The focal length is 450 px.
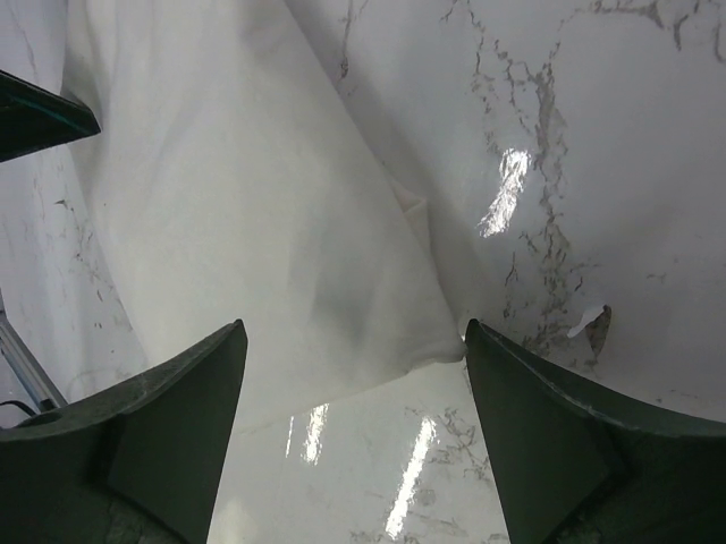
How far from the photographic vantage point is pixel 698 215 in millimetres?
106

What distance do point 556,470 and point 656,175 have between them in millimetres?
76

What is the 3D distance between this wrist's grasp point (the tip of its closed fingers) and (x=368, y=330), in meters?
0.006

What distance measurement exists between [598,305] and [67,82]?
12.81 inches

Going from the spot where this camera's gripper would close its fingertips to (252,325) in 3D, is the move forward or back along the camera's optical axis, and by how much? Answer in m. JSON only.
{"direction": "forward", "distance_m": 0.049}

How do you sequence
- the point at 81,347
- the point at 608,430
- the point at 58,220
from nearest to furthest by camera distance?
the point at 608,430 → the point at 58,220 → the point at 81,347

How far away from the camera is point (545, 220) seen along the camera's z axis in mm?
129

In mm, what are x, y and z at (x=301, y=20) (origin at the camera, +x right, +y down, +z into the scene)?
(-23, -97, 169)

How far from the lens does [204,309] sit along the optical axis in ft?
0.698

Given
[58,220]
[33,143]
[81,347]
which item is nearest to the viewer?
[33,143]

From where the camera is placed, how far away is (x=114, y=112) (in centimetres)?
23.8

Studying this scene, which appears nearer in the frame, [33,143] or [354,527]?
[354,527]

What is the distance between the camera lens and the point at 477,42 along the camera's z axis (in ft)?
0.425

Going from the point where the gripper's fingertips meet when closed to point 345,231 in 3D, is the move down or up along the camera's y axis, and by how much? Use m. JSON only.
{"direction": "up", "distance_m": 0.035}

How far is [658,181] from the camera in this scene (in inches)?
4.31

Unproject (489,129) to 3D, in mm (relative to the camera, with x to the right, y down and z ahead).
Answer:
(39, -43, 133)

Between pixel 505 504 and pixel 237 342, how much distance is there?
3.55 inches

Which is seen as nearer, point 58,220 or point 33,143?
point 33,143

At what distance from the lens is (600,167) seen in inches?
4.60

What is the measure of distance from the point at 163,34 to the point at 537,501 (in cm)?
22.0

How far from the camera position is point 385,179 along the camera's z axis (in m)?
0.145

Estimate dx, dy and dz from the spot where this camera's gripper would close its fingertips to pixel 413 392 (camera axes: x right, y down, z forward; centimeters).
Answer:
(2.3, 2.7, 2.8)

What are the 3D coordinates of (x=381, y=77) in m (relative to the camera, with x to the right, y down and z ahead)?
(0.007, -0.068, 0.153)

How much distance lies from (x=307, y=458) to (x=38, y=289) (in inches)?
17.43

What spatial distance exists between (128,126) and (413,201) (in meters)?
0.165

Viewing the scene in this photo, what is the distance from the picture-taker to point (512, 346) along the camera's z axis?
12.1 centimetres

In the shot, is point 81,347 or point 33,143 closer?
point 33,143
